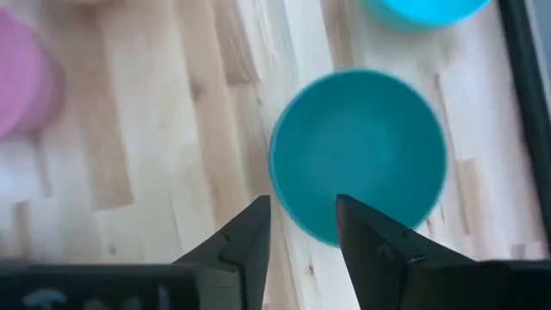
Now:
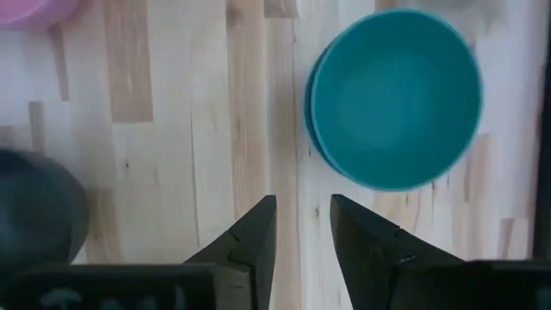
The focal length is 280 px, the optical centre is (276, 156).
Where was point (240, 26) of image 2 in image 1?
[205, 98]
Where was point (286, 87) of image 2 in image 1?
[258, 148]
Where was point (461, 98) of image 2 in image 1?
[426, 140]
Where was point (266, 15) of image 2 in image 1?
[229, 85]
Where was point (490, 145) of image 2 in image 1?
[477, 170]
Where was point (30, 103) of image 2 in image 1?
[15, 205]
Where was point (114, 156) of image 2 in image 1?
[99, 243]
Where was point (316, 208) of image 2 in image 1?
[309, 266]
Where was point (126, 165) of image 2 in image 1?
[112, 251]
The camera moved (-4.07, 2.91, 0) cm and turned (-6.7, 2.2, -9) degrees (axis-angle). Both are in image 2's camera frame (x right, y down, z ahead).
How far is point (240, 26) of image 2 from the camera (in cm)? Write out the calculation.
Same point in image 1: (205, 98)
Lens distortion: small
Without the rotation = (205, 98) rotated by (6.7, -2.2, 9) degrees = (204, 50)
Shift in x = 204 − 240 = -36 px
Pixels from centre = 204 − 276 = -72 px
Depth = (focal length × move right − pixels from centre × move ahead) ÷ shift = (280 × (-4.07) − (-72) × 0) ÷ (-36) = (-1139.6 − 0) ÷ (-36) = -1139.6 ÷ (-36) = 31.7 cm
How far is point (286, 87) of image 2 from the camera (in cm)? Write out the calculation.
Same point in image 1: (258, 148)
Lens distortion: small
Without the rotation = (258, 148) rotated by (6.7, -2.2, 9) degrees = (251, 111)
Shift in x = 251 − 286 = -35 px
Pixels from centre = 251 − 276 = -25 px
Depth = (focal length × move right − pixels from centre × move ahead) ÷ shift = (280 × (-4.07) − (-25) × 0) ÷ (-35) = (-1139.6 − 0) ÷ (-35) = -1139.6 ÷ (-35) = 32.6 cm
